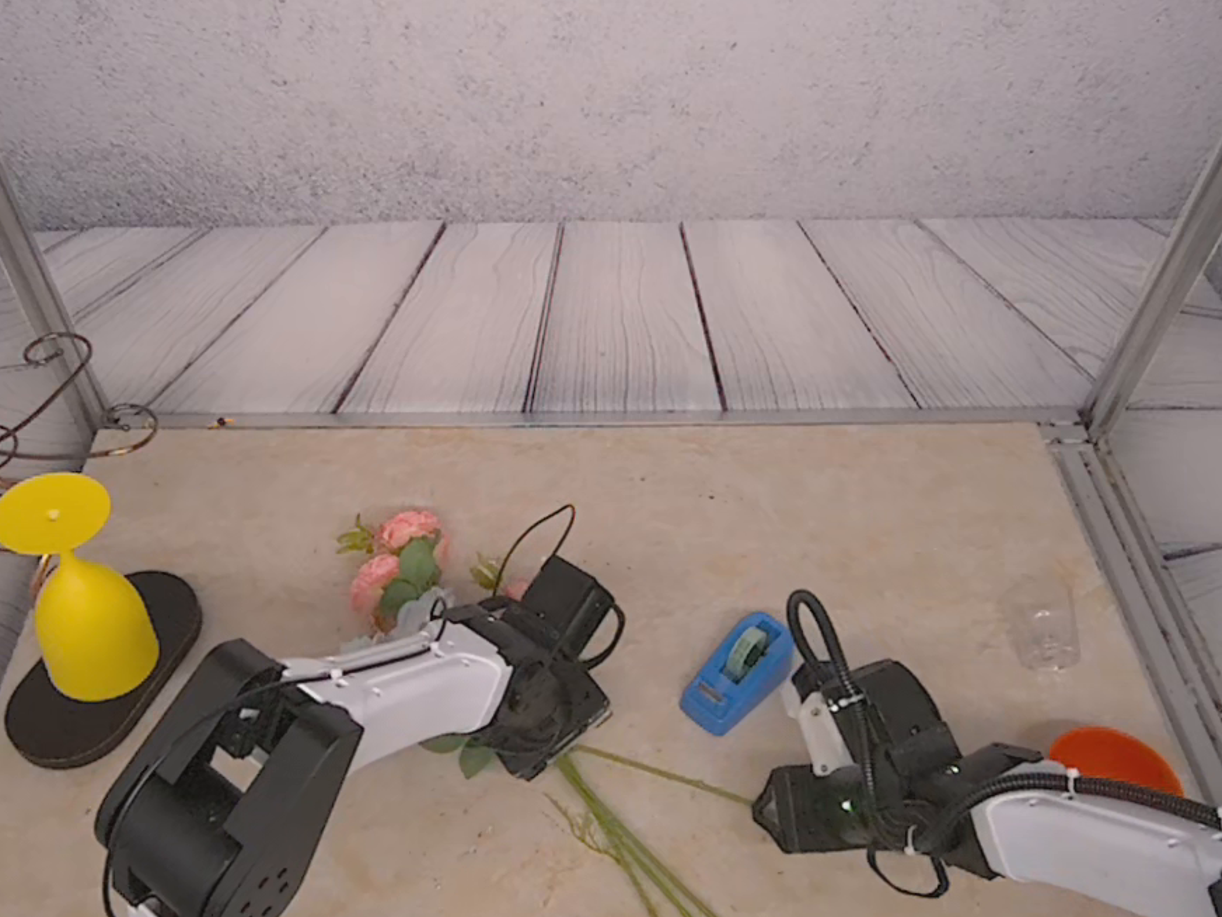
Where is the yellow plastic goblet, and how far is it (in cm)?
(91, 631), 77.0 cm
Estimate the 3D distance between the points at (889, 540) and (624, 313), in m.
0.377
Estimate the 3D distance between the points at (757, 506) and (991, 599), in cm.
25.3
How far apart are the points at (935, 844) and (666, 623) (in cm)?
42.9
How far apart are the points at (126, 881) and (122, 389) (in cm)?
83.6
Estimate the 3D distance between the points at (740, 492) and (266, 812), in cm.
77.3
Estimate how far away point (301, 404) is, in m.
1.270
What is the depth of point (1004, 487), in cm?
118.2
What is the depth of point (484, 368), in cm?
122.3
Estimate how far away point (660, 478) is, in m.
1.184
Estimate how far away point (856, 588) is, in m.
1.089
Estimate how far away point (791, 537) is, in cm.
113.9
